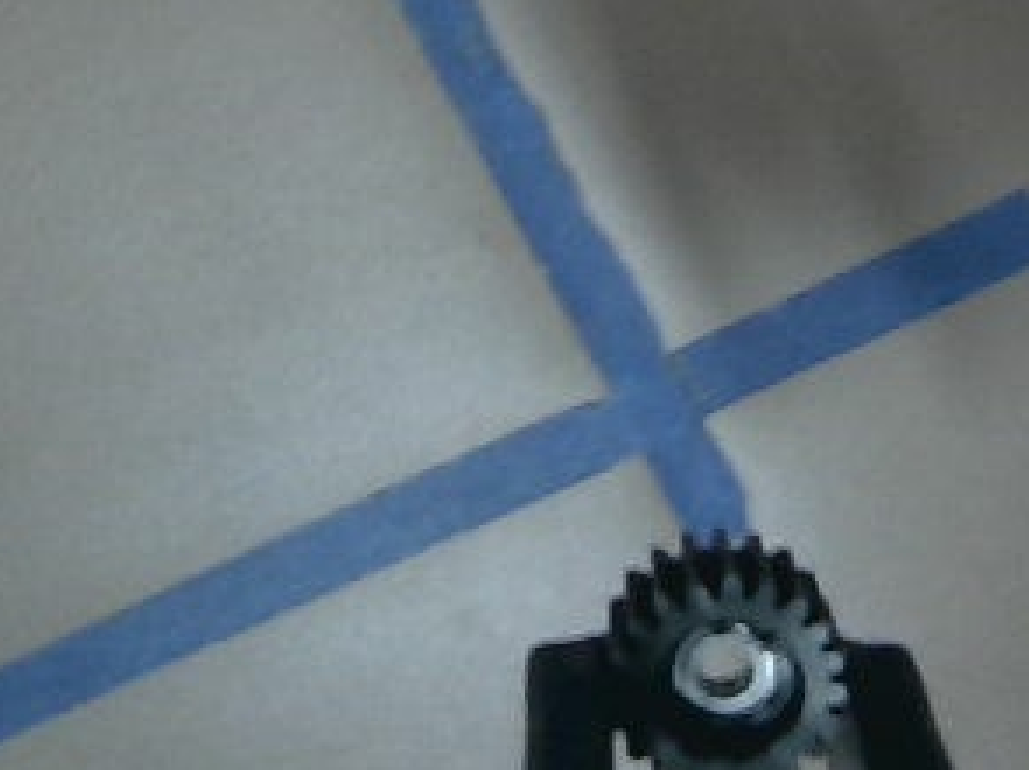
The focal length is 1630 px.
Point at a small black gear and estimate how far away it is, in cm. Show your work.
Position in the image: (719, 635)
Endpoints: (619, 683), (836, 646)
Size in pixels = sqrt((836 - 619)^2 + (683 - 646)^2) = 220 px
True size: about 2.0 cm
Distance = focal length * true size / size in pixels = 1630 * 2.0 / 220 = 14.8 cm
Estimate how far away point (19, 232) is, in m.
0.21
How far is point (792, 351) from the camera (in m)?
0.21
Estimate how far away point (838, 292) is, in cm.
20.5
